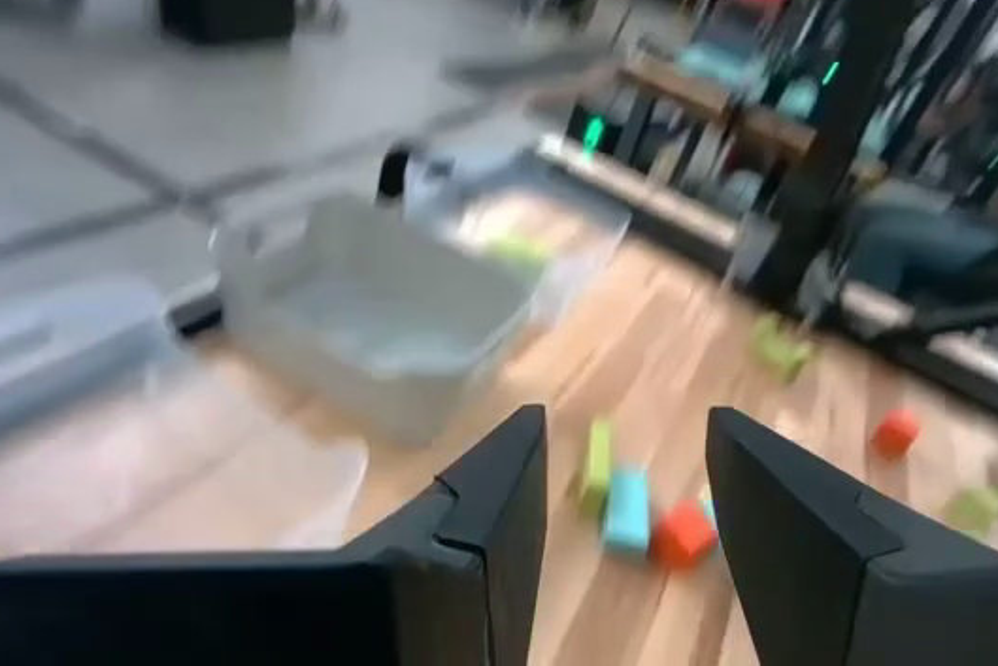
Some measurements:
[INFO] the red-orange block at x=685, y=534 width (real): 0.043 m
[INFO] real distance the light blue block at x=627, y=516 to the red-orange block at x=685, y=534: 0.041 m
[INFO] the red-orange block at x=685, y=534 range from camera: 0.392 m
